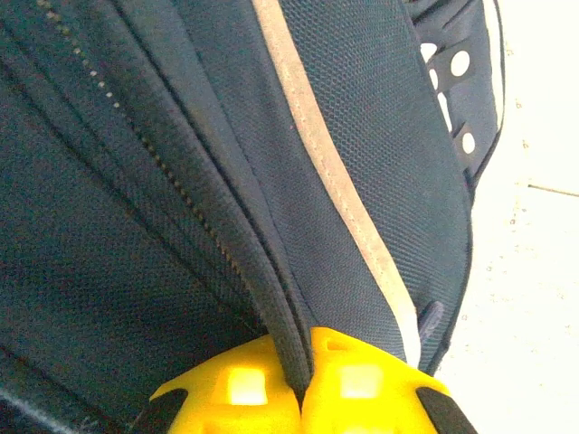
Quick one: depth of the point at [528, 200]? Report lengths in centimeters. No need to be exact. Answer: 75 cm from the camera.
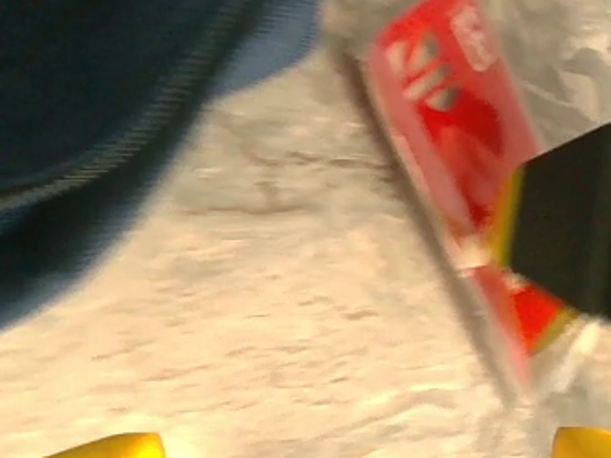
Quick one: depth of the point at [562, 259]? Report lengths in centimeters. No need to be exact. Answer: 21 cm from the camera.
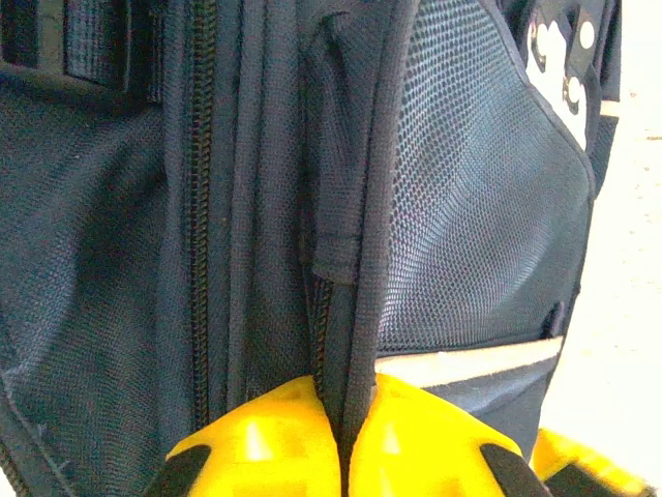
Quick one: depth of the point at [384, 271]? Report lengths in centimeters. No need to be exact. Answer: 7 cm from the camera.
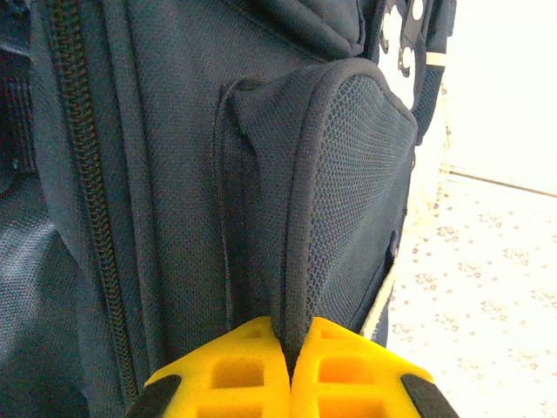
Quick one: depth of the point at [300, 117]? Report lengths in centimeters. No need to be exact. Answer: 7 cm from the camera.
